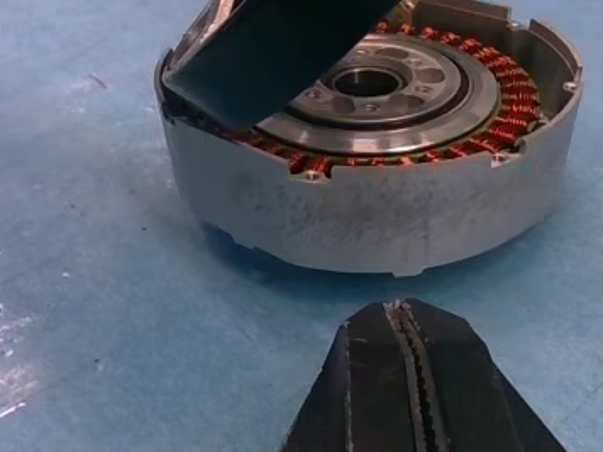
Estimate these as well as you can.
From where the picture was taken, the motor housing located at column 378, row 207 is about 5.1 inches away.
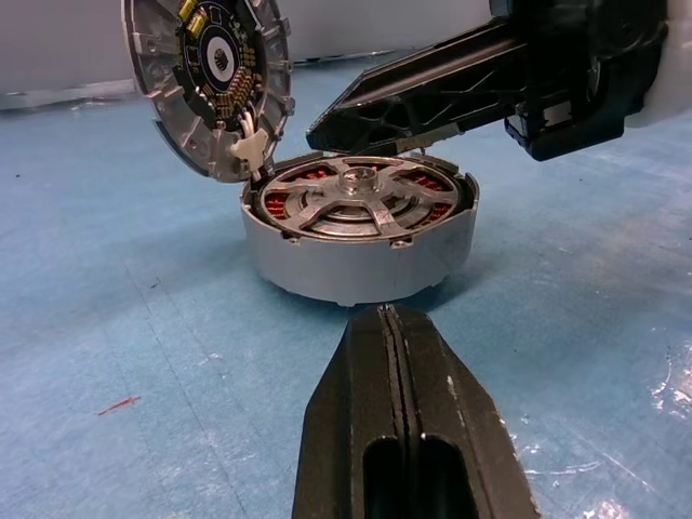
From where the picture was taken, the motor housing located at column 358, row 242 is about 5.4 inches away.
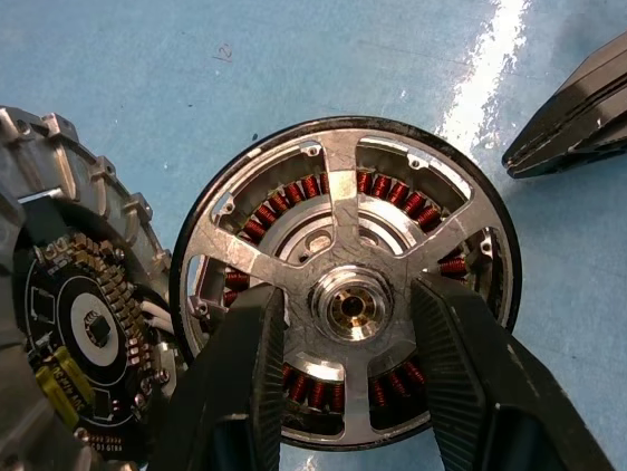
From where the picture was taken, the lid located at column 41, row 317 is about 3.5 inches away.
